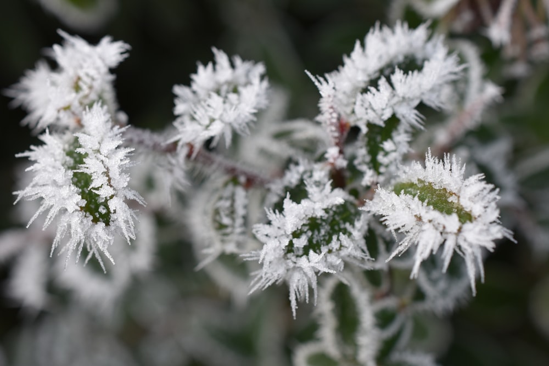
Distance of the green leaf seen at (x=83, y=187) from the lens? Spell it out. thirteen centimetres
